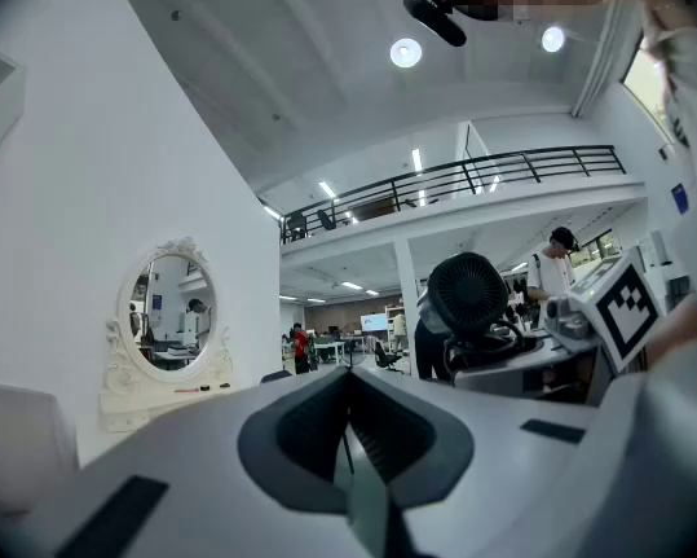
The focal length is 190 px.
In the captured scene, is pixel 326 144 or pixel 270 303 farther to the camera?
pixel 326 144

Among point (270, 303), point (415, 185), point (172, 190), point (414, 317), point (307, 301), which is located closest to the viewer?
point (172, 190)

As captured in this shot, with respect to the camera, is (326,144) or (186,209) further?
(326,144)

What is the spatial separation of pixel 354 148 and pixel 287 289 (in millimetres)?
4149

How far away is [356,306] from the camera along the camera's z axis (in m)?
6.84

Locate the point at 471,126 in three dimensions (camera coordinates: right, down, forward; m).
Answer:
(2.508, -3.045, 2.910)

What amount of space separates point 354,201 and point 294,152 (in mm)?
1955

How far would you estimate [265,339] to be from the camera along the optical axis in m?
1.31

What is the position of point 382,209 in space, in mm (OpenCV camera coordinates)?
(607, -1250, 3337)

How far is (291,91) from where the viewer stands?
2.60 metres

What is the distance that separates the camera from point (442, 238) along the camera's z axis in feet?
10.00

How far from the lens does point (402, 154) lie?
163.55 inches

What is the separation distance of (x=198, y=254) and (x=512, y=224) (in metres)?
3.90

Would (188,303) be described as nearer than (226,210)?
Yes

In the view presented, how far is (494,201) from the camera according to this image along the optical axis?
240.5 cm

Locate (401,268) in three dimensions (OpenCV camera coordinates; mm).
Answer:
(802, -154, 2892)

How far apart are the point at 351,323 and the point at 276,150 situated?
563.1cm

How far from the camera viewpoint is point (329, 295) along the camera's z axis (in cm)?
652.3

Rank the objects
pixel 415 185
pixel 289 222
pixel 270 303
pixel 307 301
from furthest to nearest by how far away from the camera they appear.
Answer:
pixel 307 301
pixel 289 222
pixel 415 185
pixel 270 303

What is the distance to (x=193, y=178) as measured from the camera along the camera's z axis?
0.86 metres

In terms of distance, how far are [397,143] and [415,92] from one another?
1.28m

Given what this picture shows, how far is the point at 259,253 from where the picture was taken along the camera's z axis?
4.476ft

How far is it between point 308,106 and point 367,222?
2.58 meters
